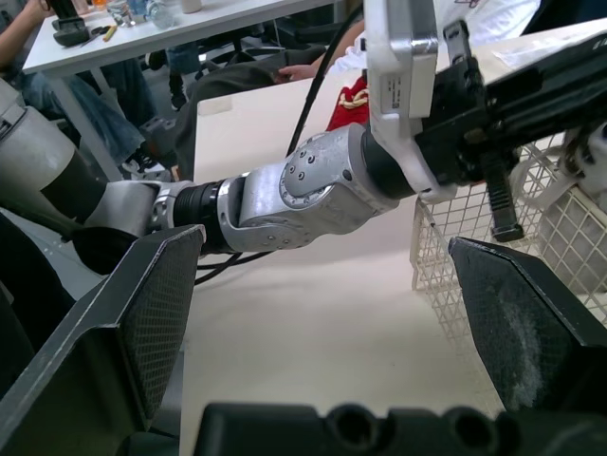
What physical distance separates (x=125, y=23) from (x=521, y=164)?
111.2cm

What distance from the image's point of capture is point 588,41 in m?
0.156

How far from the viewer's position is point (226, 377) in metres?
0.294

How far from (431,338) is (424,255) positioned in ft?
0.212

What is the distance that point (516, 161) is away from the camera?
0.192m

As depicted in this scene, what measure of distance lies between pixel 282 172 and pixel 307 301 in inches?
5.10

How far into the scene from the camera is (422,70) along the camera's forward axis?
0.464ft

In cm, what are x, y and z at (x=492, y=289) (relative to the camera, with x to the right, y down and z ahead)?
(4.2, 1.4, 8.1)

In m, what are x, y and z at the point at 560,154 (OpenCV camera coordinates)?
(0.151, -0.042, 0.215)

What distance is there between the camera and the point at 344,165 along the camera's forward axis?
0.210m

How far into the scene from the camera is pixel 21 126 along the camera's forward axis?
0.774 feet

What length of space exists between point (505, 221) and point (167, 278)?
151 mm

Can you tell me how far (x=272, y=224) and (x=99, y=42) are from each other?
3.236ft

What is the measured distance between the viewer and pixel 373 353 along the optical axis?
28.3cm

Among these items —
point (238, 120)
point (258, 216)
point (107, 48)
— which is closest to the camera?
point (258, 216)

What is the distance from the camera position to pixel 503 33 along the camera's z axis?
0.818 m

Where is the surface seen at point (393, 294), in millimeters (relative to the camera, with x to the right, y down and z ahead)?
(77, 57, 316)

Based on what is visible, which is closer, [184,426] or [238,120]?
[184,426]

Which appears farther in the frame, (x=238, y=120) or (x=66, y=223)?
(x=238, y=120)

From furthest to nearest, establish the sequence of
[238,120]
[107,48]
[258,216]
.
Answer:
1. [107,48]
2. [238,120]
3. [258,216]

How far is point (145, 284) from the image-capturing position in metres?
0.068

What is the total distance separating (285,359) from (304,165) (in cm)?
15.6

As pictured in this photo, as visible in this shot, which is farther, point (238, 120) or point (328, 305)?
point (238, 120)
